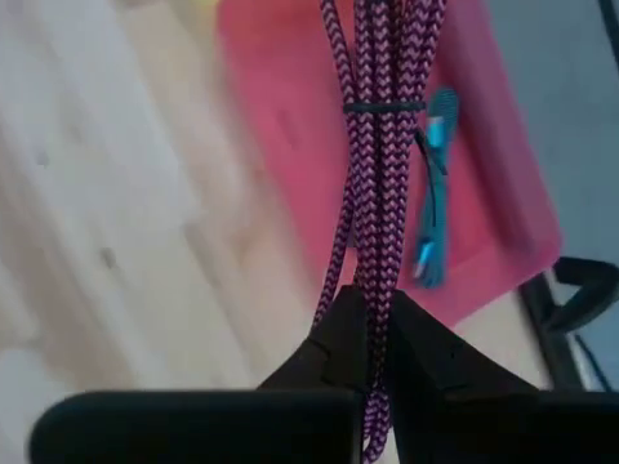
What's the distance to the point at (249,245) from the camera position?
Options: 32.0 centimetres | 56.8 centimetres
32.0 centimetres
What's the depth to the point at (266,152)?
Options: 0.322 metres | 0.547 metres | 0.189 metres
0.322 metres
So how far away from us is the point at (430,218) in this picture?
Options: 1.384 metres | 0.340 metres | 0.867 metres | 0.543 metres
0.340 metres
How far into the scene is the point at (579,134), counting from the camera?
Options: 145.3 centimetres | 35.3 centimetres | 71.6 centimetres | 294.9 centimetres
145.3 centimetres
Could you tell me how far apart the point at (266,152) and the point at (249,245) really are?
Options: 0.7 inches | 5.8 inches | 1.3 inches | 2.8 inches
2.8 inches
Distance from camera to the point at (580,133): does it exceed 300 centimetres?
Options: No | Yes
No
